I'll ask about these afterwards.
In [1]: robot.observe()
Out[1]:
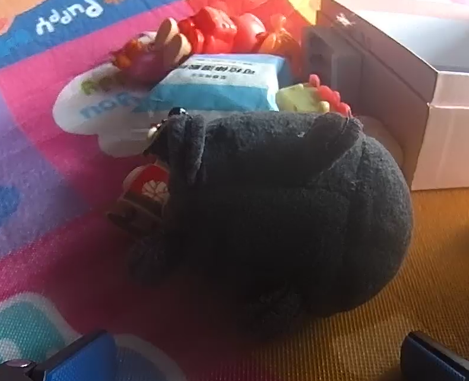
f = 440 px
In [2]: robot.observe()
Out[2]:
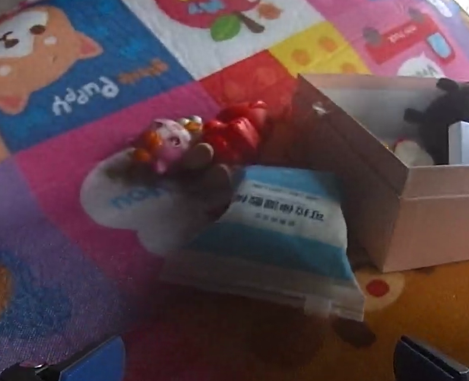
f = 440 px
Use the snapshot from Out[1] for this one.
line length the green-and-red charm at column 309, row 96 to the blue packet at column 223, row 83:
0.05 m
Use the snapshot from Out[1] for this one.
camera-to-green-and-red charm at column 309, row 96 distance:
0.23 m
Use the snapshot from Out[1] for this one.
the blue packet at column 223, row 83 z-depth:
0.24 m
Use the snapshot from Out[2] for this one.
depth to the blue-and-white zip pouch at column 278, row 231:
0.22 m
